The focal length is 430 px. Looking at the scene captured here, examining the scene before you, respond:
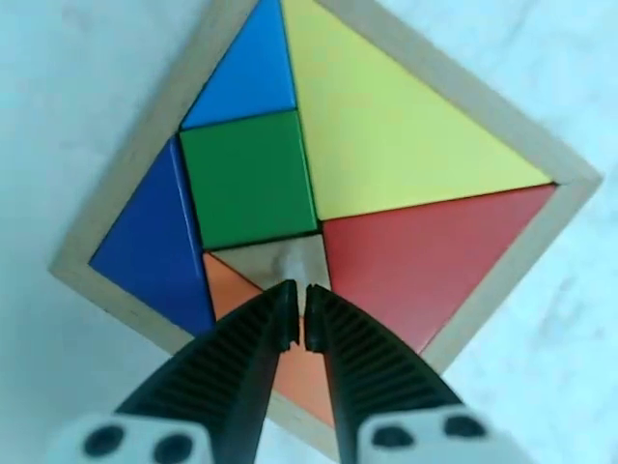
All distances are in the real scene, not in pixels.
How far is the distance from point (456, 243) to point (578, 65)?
0.063 meters

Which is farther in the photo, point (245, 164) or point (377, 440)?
point (245, 164)

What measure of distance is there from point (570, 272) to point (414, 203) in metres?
0.056

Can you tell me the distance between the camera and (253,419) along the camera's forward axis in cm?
9.7

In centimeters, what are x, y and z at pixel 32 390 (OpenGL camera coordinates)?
(-9.8, -5.4, -14.9)

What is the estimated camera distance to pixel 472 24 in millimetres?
127

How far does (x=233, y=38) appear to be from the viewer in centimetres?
12.2

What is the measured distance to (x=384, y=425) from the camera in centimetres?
7.5

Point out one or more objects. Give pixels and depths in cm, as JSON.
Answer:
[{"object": "yellow triangle", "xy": [396, 135], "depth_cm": 12.6}, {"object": "small pale triangle", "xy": [291, 259], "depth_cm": 13.6}, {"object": "green square", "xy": [249, 178], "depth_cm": 12.9}, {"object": "red triangle", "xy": [425, 262], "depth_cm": 13.5}, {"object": "tray", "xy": [151, 145], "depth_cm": 12.8}, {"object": "light blue triangle", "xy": [246, 72], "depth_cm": 12.4}]

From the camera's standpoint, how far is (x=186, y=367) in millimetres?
92

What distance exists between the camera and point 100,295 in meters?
0.136

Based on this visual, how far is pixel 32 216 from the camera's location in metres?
0.139

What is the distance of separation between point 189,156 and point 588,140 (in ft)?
0.393

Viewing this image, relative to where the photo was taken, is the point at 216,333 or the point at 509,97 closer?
the point at 216,333

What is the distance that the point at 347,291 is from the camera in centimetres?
13.8

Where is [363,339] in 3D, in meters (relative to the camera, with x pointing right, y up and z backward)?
(0.011, -0.025, -0.103)

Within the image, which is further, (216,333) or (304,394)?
(304,394)

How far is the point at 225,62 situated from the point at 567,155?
102 millimetres
